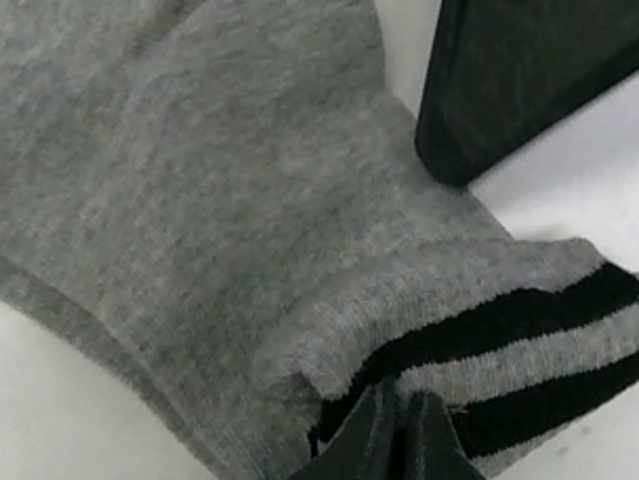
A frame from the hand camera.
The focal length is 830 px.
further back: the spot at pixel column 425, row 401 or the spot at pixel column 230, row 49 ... The spot at pixel column 230, row 49.
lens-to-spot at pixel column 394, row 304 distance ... 149 millimetres.
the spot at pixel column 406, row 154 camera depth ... 175 millimetres.
